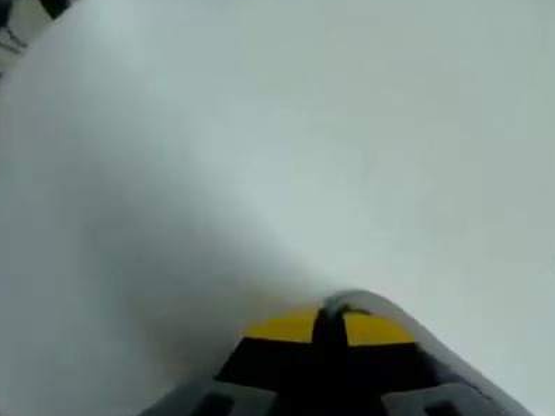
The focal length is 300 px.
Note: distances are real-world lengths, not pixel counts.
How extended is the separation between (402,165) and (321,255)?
0.202 feet

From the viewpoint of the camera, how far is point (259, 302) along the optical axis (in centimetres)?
13.0

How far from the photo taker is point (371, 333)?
0.090m

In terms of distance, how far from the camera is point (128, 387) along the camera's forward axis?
0.122 meters

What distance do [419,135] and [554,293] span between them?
0.131 m

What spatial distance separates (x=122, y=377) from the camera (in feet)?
0.406

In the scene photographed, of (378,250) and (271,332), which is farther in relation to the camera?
(378,250)

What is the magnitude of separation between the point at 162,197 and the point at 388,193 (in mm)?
113

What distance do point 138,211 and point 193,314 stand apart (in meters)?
0.059

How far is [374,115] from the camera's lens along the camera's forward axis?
0.485ft

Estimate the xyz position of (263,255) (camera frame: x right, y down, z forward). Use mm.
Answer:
(-7, 22, 135)

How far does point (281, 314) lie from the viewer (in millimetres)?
128

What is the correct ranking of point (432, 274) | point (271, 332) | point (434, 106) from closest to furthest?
point (271, 332) → point (432, 274) → point (434, 106)

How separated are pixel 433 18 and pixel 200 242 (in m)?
0.217

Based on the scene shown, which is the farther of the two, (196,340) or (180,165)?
(180,165)

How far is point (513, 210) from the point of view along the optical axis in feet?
0.424

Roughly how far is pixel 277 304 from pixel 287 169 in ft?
0.210

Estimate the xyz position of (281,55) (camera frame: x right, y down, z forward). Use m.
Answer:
(0.000, -0.090, 0.161)

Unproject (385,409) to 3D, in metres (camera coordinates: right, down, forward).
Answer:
(0.022, 0.046, 0.052)

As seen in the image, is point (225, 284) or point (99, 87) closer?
point (225, 284)

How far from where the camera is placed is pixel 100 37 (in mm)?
180

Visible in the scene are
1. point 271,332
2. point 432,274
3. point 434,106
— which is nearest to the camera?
point 271,332

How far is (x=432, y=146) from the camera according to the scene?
0.142 metres
